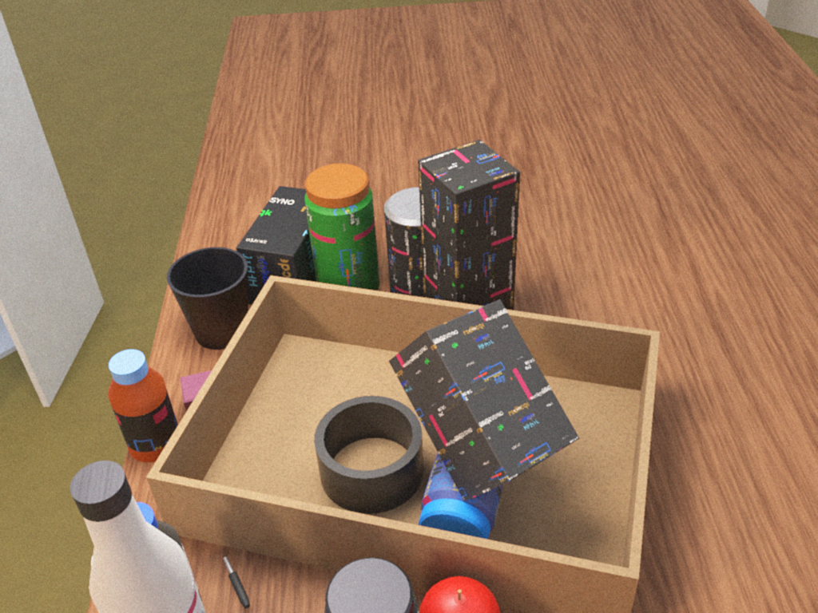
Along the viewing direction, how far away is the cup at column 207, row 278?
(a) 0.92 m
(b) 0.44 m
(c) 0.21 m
(a) 0.92 m

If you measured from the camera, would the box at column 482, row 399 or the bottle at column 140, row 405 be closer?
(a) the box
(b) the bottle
(a) the box

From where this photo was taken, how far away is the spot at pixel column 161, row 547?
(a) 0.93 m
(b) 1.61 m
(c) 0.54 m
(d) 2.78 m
(c) 0.54 m

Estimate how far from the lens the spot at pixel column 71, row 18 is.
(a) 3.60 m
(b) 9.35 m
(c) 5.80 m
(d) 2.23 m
(a) 3.60 m

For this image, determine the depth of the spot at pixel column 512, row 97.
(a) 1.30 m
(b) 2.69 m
(a) 1.30 m

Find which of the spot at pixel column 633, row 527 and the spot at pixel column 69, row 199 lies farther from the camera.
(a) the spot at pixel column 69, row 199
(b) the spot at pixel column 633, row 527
(a) the spot at pixel column 69, row 199

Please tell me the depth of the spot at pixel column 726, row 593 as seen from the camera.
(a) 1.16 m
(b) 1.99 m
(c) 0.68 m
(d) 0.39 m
(c) 0.68 m

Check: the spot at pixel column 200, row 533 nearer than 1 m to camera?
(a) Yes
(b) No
(a) Yes

